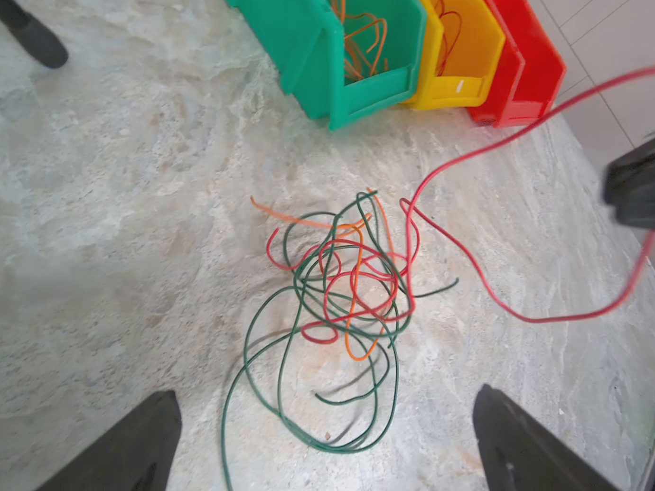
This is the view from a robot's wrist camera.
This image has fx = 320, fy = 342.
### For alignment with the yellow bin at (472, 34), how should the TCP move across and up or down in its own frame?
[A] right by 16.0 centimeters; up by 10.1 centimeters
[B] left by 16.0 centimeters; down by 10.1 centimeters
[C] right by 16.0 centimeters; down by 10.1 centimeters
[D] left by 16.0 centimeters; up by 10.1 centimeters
[A]

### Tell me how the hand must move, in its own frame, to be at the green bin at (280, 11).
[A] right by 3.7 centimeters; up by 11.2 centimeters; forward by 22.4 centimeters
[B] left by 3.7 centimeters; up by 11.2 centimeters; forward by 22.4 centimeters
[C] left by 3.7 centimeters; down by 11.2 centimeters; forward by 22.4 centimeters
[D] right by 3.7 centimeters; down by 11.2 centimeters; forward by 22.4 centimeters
[B]

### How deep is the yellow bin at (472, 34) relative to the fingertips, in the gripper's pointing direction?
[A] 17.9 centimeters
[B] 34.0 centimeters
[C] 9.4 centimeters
[B]

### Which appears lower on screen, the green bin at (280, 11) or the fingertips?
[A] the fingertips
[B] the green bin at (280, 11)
[A]

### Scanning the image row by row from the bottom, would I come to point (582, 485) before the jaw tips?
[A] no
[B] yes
[B]

